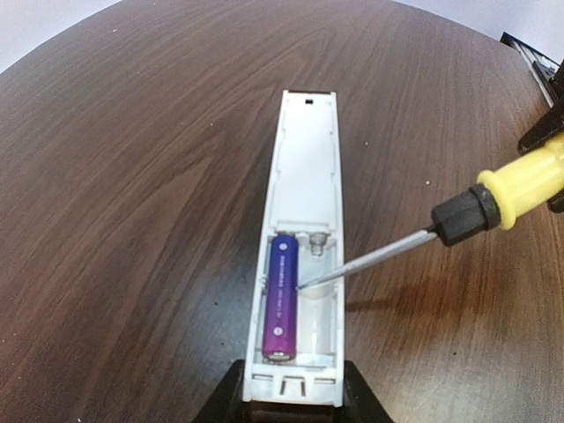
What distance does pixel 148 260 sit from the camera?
4.71 inches

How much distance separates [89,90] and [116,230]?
163 millimetres

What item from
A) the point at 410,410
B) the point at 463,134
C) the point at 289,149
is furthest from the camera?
the point at 463,134

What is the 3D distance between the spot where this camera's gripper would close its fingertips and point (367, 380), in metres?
0.029

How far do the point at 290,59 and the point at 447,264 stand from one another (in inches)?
7.78

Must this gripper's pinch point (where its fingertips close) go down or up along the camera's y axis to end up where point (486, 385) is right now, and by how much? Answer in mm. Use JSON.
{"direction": "down", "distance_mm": 17}

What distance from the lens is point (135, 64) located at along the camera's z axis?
0.220 meters

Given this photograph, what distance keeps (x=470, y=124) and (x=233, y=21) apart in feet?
0.872

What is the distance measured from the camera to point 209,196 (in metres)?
0.140

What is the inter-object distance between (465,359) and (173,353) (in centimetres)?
11.8

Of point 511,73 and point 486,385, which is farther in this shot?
point 511,73

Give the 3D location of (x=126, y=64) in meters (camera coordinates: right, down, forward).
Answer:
(-0.151, -0.145, 0.221)

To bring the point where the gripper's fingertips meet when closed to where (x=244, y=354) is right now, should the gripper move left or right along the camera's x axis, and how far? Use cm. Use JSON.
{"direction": "left", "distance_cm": 1.8}

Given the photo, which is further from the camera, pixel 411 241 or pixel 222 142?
pixel 222 142

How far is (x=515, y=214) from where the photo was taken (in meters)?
0.068

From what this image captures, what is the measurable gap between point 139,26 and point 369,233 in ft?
1.192

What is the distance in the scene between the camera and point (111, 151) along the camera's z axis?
0.513 ft

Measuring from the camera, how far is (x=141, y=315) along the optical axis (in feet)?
0.347

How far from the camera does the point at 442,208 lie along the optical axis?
0.258 feet

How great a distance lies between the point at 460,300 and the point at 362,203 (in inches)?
2.60

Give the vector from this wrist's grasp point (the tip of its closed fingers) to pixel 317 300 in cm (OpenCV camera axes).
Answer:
(0.8, -2.6, 0.3)

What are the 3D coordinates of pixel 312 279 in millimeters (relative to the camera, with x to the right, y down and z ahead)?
(8, 21, 101)

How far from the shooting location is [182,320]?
10.6cm

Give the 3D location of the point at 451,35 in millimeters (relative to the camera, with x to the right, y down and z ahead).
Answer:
(227, -258, 317)

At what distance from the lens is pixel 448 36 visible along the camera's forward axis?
31.2 centimetres

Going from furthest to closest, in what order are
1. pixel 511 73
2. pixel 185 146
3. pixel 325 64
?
pixel 511 73 → pixel 325 64 → pixel 185 146
